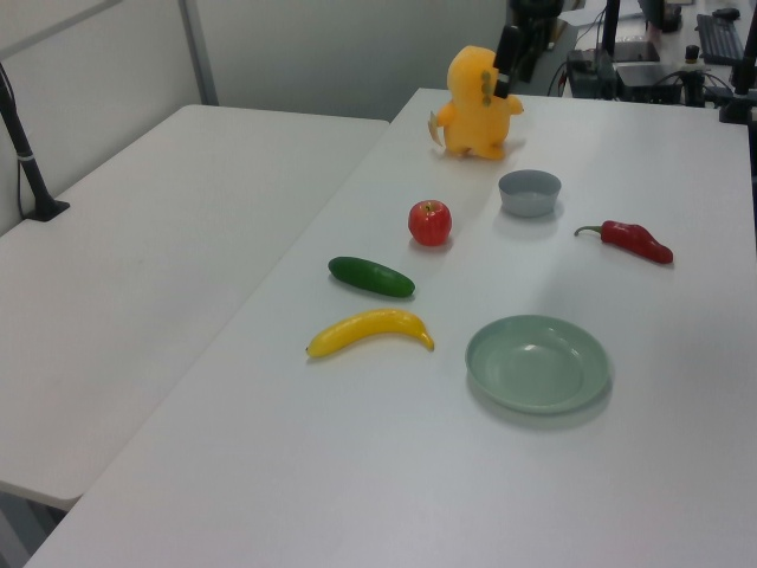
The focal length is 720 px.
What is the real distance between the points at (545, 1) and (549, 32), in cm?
11.1
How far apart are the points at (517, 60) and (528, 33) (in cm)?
3.9
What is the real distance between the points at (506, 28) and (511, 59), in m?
0.041
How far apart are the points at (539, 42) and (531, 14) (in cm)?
7.2
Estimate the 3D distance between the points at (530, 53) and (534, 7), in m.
0.119
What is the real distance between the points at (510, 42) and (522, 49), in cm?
4.7
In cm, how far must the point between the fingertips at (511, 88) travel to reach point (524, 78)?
4.4
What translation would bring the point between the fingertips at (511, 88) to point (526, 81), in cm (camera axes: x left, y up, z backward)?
-2.9, 1.9, -2.8
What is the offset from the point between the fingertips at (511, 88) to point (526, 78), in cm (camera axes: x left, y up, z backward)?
-2.9, 2.2, -2.7
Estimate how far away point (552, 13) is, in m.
0.991
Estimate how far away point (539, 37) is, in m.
1.043
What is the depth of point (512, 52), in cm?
98.9
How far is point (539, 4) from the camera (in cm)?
97.8
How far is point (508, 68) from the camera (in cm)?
100.0
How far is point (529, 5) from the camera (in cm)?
98.3
